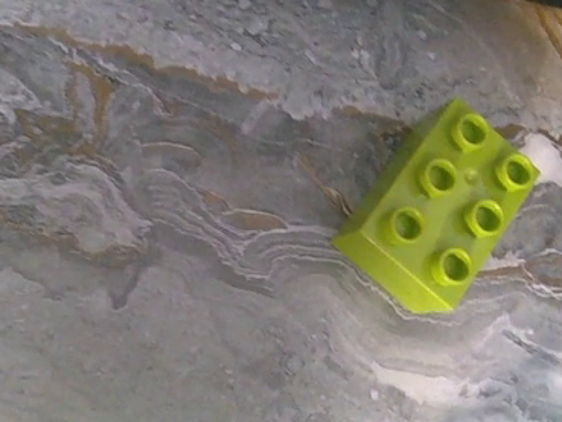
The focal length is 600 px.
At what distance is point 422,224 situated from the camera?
0.150 meters

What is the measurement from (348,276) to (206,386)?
1.93 inches

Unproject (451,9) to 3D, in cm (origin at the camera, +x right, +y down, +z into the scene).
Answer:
(5.2, -6.2, 19.5)

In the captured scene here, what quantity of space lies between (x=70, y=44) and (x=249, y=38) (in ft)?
0.161

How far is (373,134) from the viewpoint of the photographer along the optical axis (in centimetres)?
17.8

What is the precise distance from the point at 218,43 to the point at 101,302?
0.256 feet

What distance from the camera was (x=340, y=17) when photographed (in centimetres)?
18.2

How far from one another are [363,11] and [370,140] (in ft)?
0.131

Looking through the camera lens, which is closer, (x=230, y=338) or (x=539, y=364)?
(x=230, y=338)

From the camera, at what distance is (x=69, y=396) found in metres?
0.138

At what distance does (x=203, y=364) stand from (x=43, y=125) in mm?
74

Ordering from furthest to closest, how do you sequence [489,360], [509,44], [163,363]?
1. [509,44]
2. [489,360]
3. [163,363]

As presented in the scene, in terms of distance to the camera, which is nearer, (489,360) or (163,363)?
(163,363)

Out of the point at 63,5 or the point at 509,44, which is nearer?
the point at 63,5

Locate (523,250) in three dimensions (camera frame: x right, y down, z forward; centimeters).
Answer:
(7.2, 1.2, 18.6)

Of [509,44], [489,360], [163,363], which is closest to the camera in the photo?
[163,363]

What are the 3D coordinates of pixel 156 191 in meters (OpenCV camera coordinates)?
(-0.033, -0.005, 0.155)

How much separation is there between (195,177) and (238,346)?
4.6 centimetres

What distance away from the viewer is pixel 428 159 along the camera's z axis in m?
0.159

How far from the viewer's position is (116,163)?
0.502 feet

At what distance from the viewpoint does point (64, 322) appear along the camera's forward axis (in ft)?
0.463

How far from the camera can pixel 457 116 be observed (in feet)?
0.538

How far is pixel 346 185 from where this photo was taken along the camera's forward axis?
172mm
